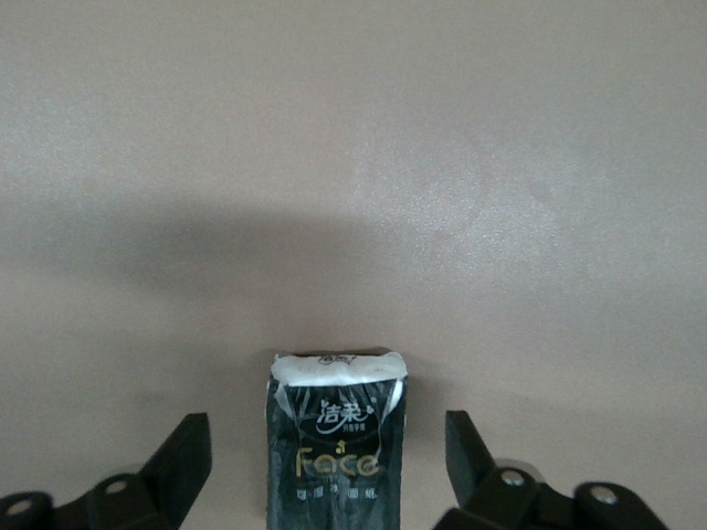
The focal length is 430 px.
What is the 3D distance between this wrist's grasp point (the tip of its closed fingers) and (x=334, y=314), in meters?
0.043

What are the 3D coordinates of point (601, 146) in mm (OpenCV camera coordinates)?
(101, -50, 174)

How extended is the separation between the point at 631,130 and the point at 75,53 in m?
0.227

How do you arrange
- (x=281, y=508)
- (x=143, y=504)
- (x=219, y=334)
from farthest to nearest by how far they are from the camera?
1. (x=219, y=334)
2. (x=281, y=508)
3. (x=143, y=504)

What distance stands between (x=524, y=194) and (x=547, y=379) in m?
0.079

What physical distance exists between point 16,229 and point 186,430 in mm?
116

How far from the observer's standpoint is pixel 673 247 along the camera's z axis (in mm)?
176

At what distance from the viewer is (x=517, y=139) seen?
0.570ft

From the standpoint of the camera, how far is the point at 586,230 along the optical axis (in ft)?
0.580

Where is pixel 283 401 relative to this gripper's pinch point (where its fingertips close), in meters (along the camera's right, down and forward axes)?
(-0.015, -0.012, -0.011)

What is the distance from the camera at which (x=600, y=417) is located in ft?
0.599

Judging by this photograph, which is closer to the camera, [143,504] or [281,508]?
[143,504]

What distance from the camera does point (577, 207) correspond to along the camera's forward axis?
0.176m

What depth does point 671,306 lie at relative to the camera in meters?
0.179

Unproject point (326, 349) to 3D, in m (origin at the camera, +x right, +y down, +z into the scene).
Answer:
(-0.012, 0.035, 0.180)

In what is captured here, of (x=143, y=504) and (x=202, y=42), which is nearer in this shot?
(x=143, y=504)

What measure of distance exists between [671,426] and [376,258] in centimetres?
14.6

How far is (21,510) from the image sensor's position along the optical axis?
3.76 inches

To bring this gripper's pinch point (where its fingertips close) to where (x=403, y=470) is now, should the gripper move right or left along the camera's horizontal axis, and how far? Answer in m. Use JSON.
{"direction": "right", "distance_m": 0.031}

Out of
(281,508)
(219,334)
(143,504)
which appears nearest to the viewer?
(143,504)

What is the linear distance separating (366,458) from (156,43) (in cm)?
18.0

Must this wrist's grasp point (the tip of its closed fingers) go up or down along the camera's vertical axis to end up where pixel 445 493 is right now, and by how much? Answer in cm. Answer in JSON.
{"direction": "down", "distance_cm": 3.9}

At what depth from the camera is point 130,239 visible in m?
0.175

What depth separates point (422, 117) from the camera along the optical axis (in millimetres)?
173

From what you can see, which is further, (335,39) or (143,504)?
(335,39)

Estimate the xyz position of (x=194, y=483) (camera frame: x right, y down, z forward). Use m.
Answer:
(-0.052, 0.070, 0.136)

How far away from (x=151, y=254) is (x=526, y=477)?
15.6 cm
